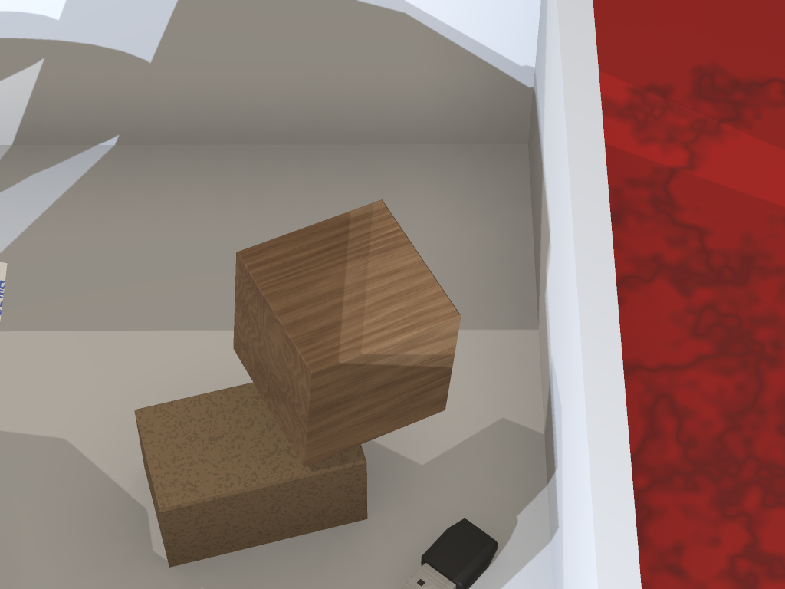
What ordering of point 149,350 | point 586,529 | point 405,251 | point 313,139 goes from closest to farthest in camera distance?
point 586,529 < point 405,251 < point 149,350 < point 313,139

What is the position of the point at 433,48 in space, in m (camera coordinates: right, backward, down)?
(0.014, -0.704, -0.081)

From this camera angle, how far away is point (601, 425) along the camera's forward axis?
0.540 metres

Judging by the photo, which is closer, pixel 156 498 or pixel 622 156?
pixel 156 498

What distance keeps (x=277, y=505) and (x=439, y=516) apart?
5.4 centimetres

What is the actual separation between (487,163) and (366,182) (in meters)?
0.043

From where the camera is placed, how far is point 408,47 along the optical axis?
0.703 m

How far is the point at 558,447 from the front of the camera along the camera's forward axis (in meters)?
0.624

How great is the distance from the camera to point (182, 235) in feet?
2.364

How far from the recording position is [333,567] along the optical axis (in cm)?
64.8

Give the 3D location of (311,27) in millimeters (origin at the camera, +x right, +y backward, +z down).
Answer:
(-26, -695, -87)

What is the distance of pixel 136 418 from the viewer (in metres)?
0.638

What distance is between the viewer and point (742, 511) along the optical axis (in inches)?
26.10

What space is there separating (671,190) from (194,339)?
173 millimetres

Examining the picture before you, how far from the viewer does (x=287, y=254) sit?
0.612 meters

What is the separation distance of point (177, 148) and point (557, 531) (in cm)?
20.7

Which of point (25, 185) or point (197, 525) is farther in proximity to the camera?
point (25, 185)
